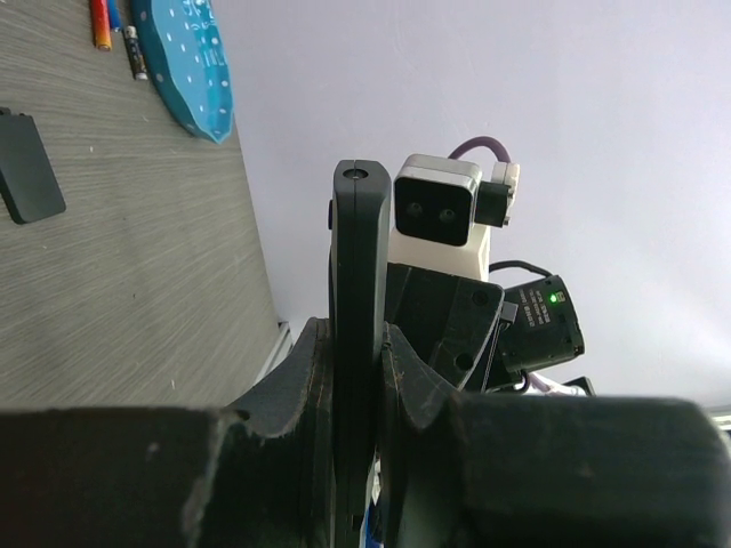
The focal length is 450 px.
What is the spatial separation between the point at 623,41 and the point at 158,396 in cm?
77.9

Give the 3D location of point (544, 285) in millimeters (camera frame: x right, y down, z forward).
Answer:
(117, 6, 294)

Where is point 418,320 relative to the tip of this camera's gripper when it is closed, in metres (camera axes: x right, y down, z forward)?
(0.028, 0.003, 0.067)

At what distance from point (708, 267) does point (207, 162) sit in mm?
815

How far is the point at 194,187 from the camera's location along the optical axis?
480mm

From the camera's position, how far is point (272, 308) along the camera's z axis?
716 mm

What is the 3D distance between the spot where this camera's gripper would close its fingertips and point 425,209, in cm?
10.5

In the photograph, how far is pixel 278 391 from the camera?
8.6 centimetres

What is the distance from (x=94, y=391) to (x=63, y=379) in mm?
27

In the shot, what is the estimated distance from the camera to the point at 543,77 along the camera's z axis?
681 mm

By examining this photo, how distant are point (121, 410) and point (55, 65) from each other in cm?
34.3

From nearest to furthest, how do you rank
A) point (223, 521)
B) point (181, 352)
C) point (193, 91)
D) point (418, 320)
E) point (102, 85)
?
point (223, 521) < point (418, 320) < point (102, 85) < point (181, 352) < point (193, 91)

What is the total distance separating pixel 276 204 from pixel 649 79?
610 mm

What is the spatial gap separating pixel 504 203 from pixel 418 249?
0.051 metres

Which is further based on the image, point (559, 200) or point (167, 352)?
point (559, 200)

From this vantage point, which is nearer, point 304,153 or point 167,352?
point 167,352

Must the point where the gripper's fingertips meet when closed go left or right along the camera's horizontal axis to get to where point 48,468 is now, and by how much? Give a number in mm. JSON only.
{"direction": "left", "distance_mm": 19}

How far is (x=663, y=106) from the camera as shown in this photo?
690 millimetres

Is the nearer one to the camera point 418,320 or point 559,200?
point 418,320

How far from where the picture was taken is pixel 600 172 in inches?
28.27

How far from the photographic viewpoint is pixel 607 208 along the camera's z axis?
2.404ft

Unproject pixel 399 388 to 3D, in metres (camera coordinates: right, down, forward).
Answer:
(0.006, 0.022, 0.088)

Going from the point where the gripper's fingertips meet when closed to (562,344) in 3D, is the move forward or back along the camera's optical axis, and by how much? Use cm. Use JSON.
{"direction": "forward", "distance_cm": 13.1}

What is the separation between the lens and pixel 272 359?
2.207ft

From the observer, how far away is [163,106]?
0.432 metres

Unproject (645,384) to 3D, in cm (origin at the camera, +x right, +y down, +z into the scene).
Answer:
(51.5, 19.9, 81.9)

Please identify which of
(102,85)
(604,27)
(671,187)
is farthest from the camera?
(671,187)
